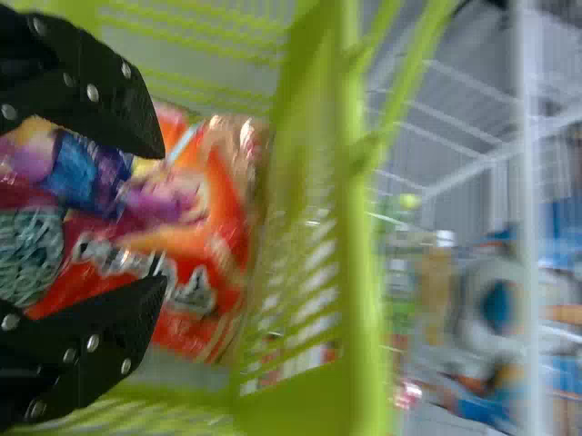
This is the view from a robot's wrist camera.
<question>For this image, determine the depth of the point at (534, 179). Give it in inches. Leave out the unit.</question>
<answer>7.8</answer>
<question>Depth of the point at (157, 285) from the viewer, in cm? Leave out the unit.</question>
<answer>15.7</answer>
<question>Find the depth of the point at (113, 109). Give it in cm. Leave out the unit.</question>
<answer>13.1</answer>
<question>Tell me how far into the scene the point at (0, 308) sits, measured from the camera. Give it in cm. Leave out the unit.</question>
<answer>9.2</answer>
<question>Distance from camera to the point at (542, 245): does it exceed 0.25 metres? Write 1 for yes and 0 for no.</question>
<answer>1</answer>
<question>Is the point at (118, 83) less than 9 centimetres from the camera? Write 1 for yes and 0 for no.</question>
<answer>0</answer>
